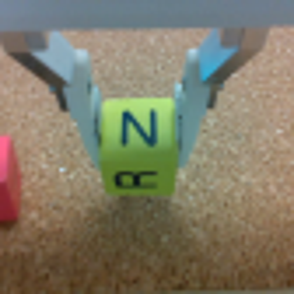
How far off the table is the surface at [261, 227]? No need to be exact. 0.00 metres
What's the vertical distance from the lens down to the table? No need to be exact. 0.18 metres
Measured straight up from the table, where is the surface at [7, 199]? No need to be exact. 0.02 metres
